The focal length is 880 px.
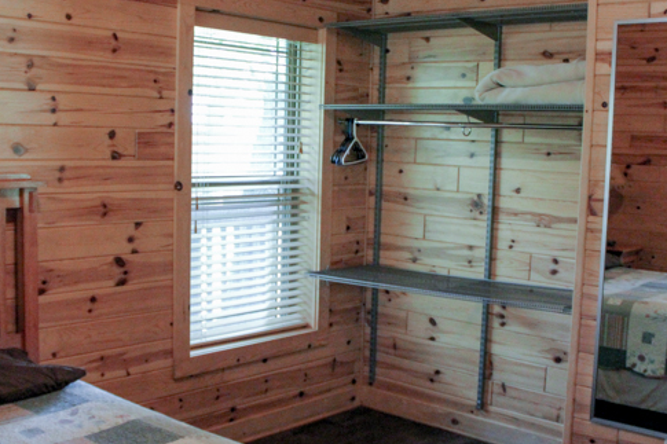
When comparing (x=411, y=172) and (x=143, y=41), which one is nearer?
(x=143, y=41)

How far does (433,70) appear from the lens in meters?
4.44

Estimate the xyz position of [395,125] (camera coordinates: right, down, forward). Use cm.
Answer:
(31, -48, 443)

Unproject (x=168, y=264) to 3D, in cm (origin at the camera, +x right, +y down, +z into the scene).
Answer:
(-70, 18, 374)

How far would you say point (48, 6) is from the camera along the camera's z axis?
10.7 feet

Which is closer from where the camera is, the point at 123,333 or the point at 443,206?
the point at 123,333

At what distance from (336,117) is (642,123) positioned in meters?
1.79

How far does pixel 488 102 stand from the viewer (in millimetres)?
3826

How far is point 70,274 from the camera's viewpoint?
3374 millimetres

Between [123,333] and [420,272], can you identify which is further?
[420,272]

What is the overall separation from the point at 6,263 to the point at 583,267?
210 centimetres

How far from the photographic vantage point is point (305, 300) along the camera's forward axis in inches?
178

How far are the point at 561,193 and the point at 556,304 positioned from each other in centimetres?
64

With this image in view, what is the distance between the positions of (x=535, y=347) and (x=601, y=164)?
3.99 feet

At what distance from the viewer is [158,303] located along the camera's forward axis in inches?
146

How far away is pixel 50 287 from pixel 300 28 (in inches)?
70.6

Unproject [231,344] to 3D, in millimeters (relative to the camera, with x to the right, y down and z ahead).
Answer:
(-476, 572, 4108)

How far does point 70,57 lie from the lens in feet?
10.9

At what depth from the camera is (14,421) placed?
98.7 inches

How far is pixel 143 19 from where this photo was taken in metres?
3.57

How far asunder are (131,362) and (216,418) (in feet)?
1.98
